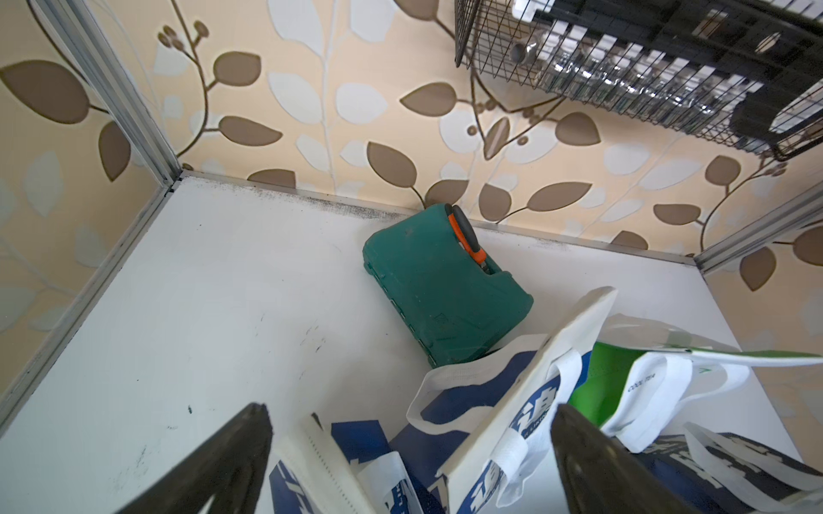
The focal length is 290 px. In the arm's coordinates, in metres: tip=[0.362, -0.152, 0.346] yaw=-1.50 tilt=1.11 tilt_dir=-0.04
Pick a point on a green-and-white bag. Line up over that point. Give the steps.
Green-and-white bag: pixel (650, 359)
Going straight down, the gripper lands at: (353, 464)
Offset right in the image ≈ 0.240 m
Offset up in the image ≈ 0.066 m
Image right, in the arm's axes = (cos(yaw), sin(yaw)) = (cos(-1.50), sin(-1.50)) = (0.071, -0.997)
Image up, in the arm's axes = (-sin(yaw), cos(yaw)) = (0.997, 0.071)
Move = offset right × image right + offset up × image up = 0.240 × (0.071, -0.997) + 0.066 × (0.997, 0.071) = (0.083, -0.235) m
Target = tip + move = (0.362, -0.152) + (0.083, -0.235) = (0.445, -0.387) m
Distance to move = √(0.083² + (-0.235)²) = 0.249 m
Already lined up (within 0.02 m)? 0.249 ≥ 0.02, so no
